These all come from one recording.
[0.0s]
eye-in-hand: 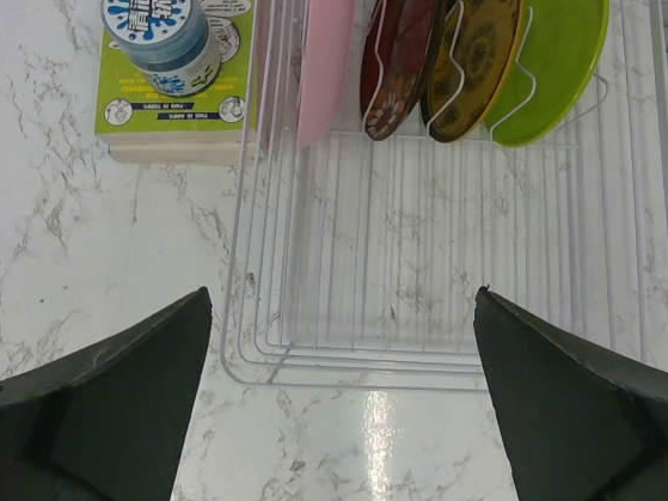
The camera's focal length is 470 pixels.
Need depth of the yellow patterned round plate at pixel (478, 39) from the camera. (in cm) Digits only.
38.0

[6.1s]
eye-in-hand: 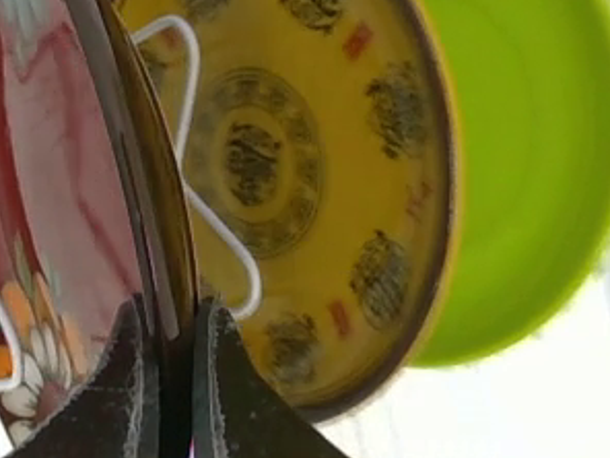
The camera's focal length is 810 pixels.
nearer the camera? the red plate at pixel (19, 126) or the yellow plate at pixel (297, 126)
red plate

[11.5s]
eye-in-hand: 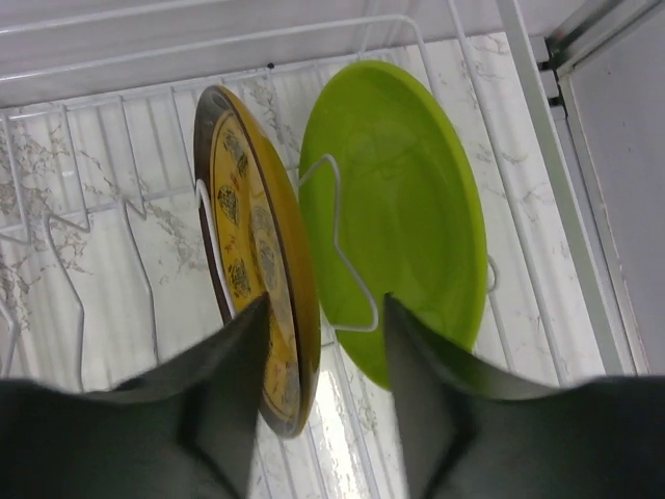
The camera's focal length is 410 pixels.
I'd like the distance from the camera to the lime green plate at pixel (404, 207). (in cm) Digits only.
16.7

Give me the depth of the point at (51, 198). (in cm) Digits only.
24.6

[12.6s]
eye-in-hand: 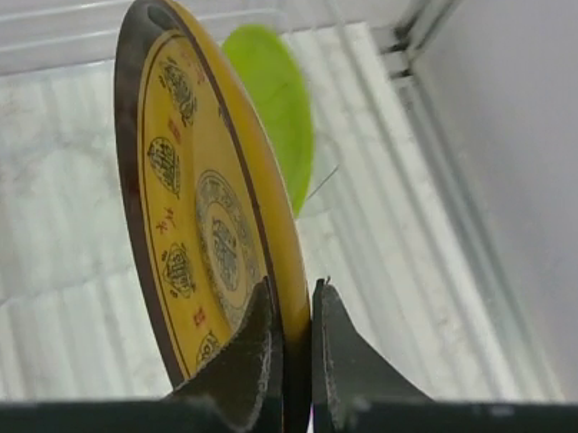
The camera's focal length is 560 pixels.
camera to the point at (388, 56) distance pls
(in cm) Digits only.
56.4

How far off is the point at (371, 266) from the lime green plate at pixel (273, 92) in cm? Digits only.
17.5

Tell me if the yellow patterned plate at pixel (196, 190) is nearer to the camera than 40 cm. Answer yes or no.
Yes.

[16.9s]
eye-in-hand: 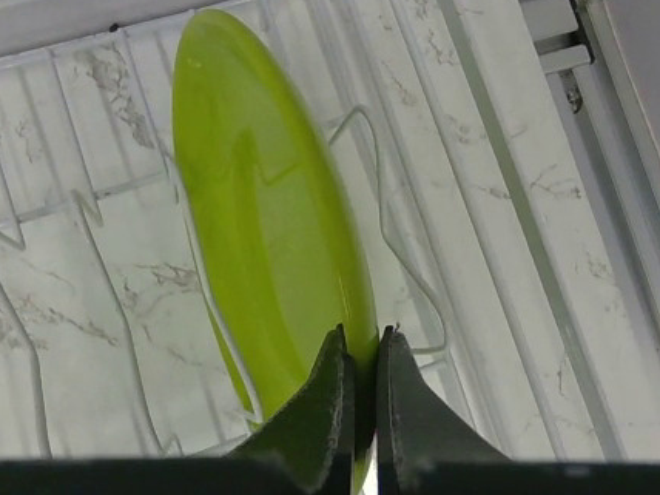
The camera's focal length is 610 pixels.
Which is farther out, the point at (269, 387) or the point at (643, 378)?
point at (643, 378)

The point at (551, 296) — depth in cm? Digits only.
27.3

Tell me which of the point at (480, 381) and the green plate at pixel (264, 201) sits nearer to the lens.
green plate at pixel (264, 201)

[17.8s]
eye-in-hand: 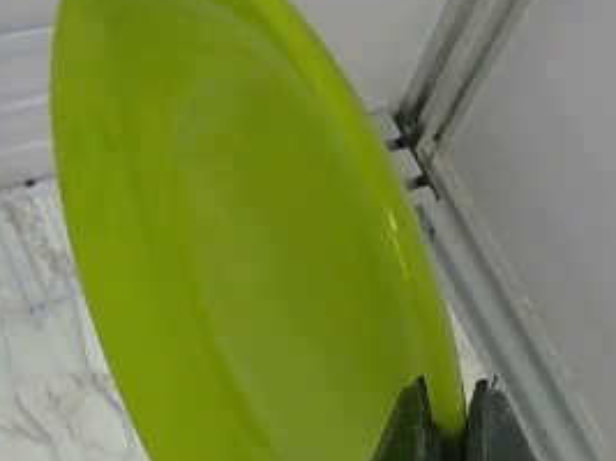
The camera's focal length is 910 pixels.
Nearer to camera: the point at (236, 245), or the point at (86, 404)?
point at (236, 245)

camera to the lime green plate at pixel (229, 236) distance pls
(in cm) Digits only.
20.6

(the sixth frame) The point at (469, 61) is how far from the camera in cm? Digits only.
52.8

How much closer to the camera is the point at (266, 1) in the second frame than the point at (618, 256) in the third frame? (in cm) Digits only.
10.2

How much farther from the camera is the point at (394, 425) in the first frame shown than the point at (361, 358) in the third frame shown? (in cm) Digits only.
19.1

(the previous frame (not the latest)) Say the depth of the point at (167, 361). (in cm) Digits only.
26.0

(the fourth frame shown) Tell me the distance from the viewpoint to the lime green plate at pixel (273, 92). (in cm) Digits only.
37.2

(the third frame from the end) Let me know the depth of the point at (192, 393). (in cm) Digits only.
8.1

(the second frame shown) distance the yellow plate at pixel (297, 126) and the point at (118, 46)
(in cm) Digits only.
9.9

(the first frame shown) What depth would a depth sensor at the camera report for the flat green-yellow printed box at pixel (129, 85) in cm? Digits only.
37.6

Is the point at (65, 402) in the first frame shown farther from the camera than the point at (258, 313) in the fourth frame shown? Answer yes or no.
No.

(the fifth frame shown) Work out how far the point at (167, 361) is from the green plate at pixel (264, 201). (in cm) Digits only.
11.4

